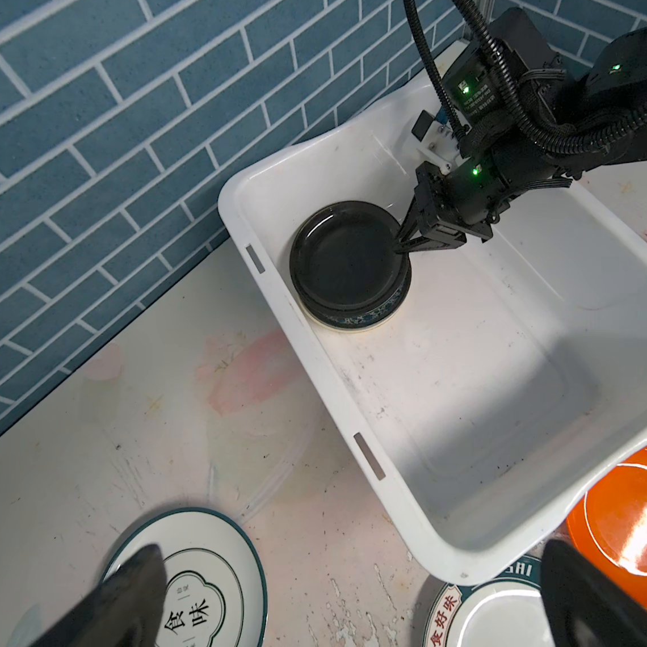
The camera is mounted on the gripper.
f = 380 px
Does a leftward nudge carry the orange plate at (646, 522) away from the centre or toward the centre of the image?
Toward the centre
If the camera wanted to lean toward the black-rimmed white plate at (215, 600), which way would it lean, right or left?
Left
